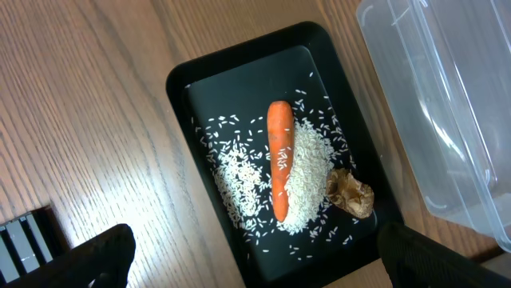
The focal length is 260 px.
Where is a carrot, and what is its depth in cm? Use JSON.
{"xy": [281, 123], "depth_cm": 29.0}
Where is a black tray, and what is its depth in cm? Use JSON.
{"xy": [226, 84], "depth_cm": 30.8}
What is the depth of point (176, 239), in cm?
29.5
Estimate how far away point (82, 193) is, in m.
0.28
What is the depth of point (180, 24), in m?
0.31
